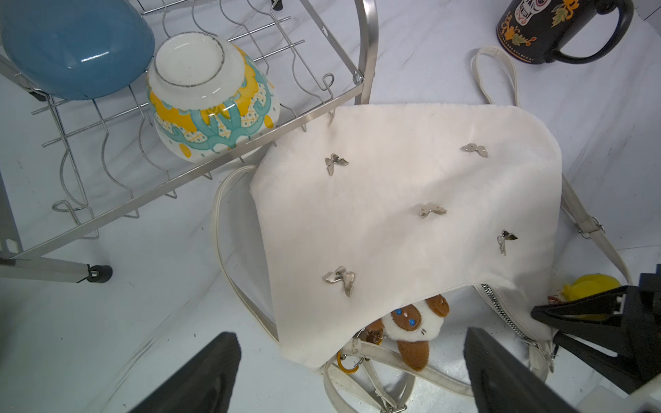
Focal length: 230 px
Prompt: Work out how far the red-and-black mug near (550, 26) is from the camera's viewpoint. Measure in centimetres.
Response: Roughly 29.4 cm.

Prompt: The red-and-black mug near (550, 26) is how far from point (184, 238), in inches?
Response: My estimate is 20.0 in.

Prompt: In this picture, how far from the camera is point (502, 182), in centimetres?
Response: Around 22.6 cm.

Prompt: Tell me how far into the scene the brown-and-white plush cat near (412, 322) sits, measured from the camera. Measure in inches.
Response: The brown-and-white plush cat near (412, 322) sits about 7.9 in away.

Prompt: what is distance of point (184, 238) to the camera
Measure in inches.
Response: Estimated at 9.7 in.

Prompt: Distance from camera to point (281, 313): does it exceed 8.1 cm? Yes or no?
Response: Yes

